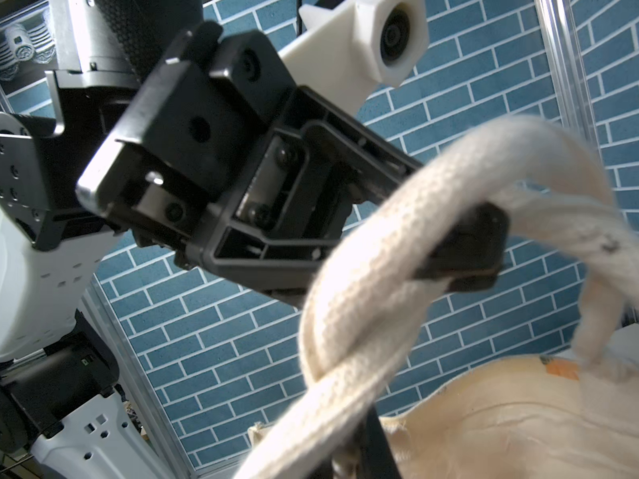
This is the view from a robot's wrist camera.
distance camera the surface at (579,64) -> approx. 18.8 in
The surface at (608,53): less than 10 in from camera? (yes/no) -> no
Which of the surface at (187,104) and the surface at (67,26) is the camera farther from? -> the surface at (67,26)
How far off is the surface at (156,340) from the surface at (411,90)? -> approx. 28.0 in
